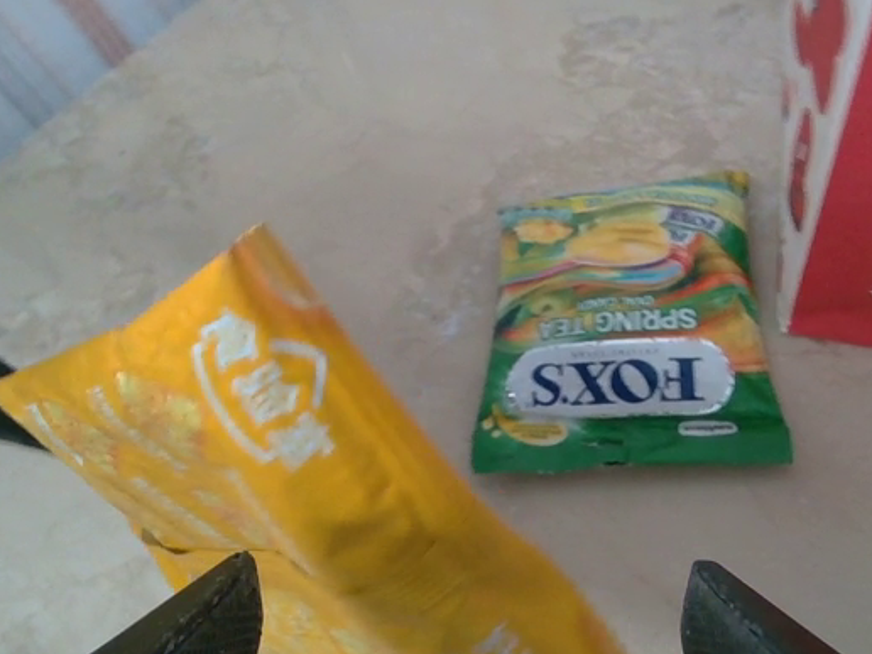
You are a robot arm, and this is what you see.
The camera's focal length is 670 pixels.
Prompt: The arm must reach the yellow packet at (321, 526), starting from the green packet at (632, 328); which direction across the image is that, right or left?
Response: left

Prompt: Taking image rows numbered from the bottom, is the row of the green packet at (632, 328) minus the row of the yellow packet at (321, 526) negative or positive?
Response: positive

Prompt: If the gripper always grabs whichever remaining object is closest to the camera, would it grab the green packet at (632, 328) earlier than the yellow packet at (321, 526)?
Response: no

Prompt: To slide the green packet at (632, 328) horizontally in the image until it touches the yellow packet at (321, 526), which way does the green packet at (632, 328) move, left or right?
Response: left

